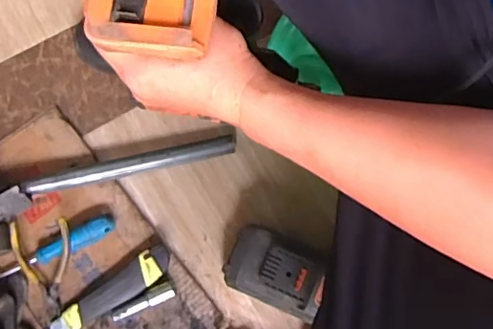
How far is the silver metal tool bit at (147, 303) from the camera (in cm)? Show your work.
Edges: (112, 319), (174, 287)
Actual size ≈ 8.3 cm
Size in pixels = sqrt((174 - 112)^2 + (319 - 287)^2) = 70 px
Focal length ≈ 540 px
Distance from the camera = focal length * actual size / size in pixels = 540 * 8.3 / 70 = 64.0 cm
